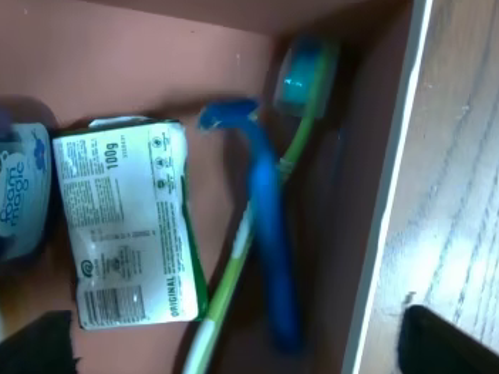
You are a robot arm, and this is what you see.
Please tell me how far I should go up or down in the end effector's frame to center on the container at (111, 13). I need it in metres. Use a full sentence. The gripper's vertical error to the container at (111, 13), expressed in its own frame, is 0.041 metres up.
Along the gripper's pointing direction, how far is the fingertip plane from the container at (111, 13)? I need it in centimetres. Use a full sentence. Ignoring sideways offset, the container at (111, 13) is ahead of the fingertips along the tool axis by 16.5 centimetres.
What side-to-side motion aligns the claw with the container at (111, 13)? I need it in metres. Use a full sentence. The lateral offset of the container at (111, 13) from the gripper fingertips is 0.056 metres left.
